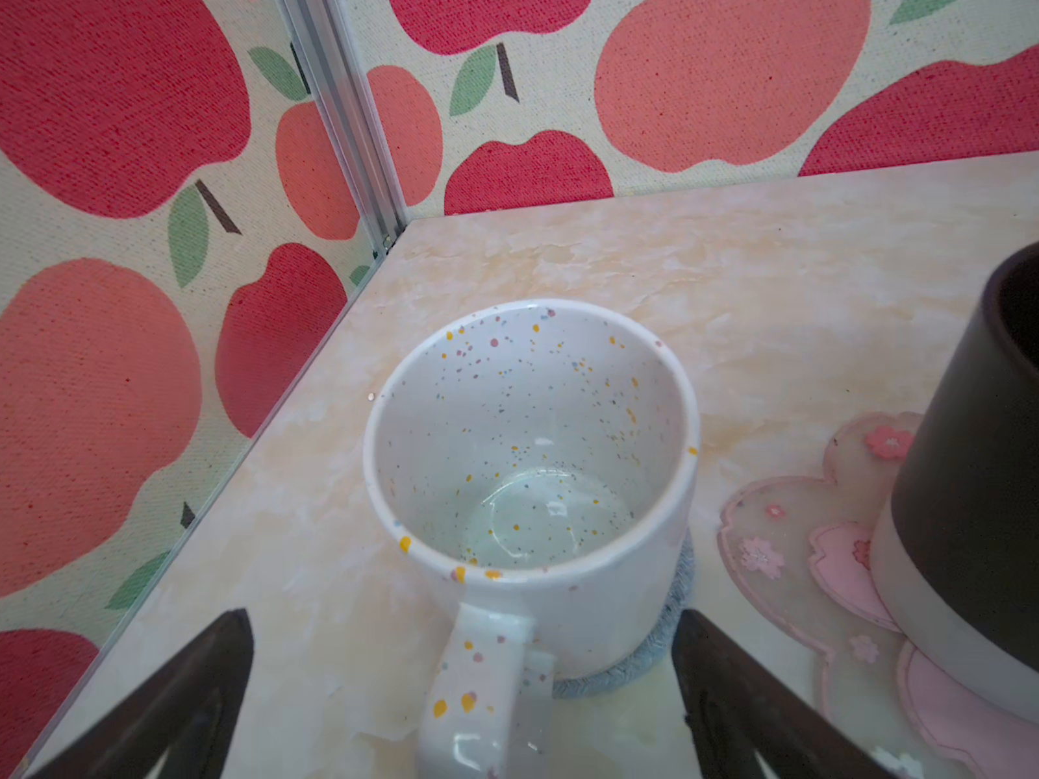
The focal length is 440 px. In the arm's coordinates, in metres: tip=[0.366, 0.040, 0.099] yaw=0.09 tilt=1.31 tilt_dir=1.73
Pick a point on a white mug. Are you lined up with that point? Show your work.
White mug: at (526, 458)
Spot straight below the gripper: (456, 634)
Error right in the image ≈ 0.016 m
Error up in the image ≈ 0.091 m
Image right, in the arm's axes = (cos(yaw), sin(yaw)) = (cos(0.09), sin(0.09)) = (0.996, 0.090)
Image up, in the arm's axes = (-sin(yaw), cos(yaw)) = (-0.090, 0.996)
Move = error right · image right + error up · image up = 0.016 · (0.996, 0.090) + 0.091 · (-0.090, 0.996) = (0.008, 0.092) m
Target = tip + move = (0.366, 0.040) + (0.008, 0.092) = (0.374, 0.132) m
Distance to move = √(0.008² + 0.092²) = 0.092 m
Lined up (within 0.02 m)? 0.092 ≥ 0.02, so no
